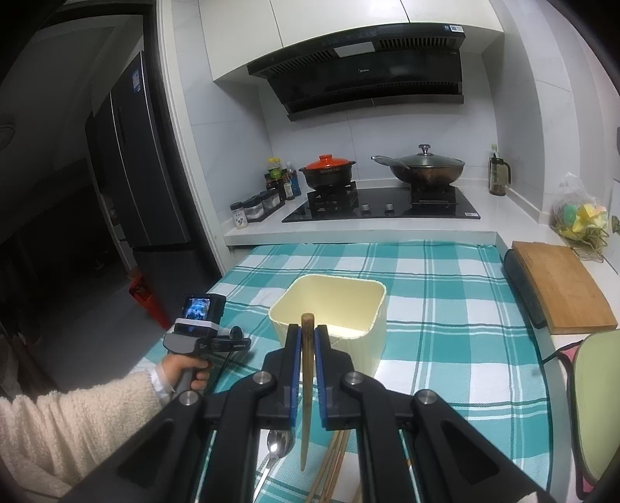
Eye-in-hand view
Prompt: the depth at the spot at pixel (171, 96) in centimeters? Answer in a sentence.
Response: I'd estimate 63.9 centimetres.

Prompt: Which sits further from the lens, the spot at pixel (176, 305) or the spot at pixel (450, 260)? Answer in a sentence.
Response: The spot at pixel (176, 305) is farther.

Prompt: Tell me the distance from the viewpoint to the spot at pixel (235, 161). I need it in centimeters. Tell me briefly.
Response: Roughly 103.0 centimetres from the viewpoint.

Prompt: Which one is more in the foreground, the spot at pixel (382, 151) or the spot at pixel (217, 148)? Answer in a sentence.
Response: The spot at pixel (217, 148) is closer to the camera.

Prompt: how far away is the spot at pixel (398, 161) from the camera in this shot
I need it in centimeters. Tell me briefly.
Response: 66.6 centimetres, roughly.

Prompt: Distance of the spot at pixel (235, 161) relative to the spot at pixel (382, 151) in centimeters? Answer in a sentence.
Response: They're about 74.1 centimetres apart.

